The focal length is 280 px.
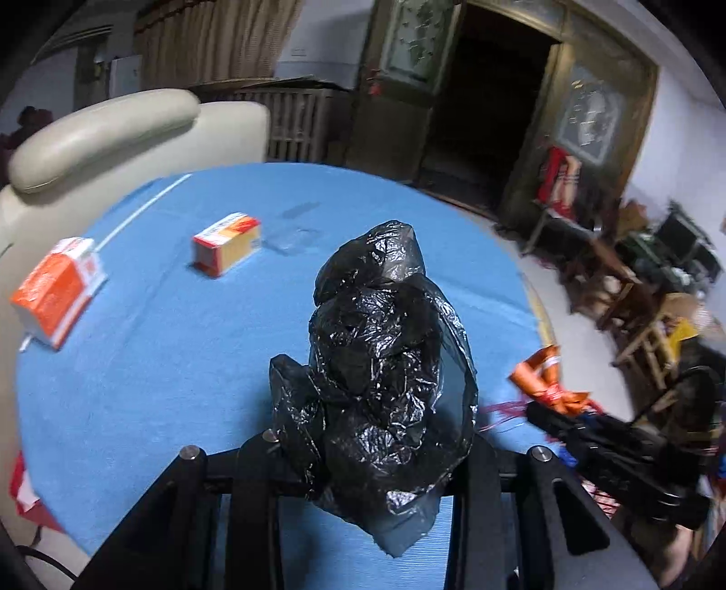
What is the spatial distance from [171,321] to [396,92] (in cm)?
204.5

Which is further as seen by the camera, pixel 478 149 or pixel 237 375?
pixel 478 149

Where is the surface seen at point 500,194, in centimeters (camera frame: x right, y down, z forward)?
(166.4, -141.9, 287.2)

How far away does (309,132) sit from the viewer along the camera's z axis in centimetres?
173.2

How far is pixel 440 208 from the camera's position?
24.00 inches

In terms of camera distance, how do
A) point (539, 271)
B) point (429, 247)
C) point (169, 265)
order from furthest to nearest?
point (539, 271) > point (429, 247) > point (169, 265)

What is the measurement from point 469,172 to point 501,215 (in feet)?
3.84

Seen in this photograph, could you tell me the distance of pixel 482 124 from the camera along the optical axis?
8.470 ft

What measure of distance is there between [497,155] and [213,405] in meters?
3.72

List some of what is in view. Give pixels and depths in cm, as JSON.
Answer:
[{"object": "blue worktop", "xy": [150, 363], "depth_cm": 20.6}]

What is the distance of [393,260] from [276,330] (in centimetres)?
19.8

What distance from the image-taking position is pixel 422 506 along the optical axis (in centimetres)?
6.3

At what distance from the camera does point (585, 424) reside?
0.13m

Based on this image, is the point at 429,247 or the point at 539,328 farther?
the point at 429,247

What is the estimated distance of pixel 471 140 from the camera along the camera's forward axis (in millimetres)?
2787

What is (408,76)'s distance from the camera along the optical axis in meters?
1.45

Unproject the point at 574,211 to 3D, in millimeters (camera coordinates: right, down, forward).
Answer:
(1934, -915, 1889)

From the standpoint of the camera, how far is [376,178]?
26.56 inches
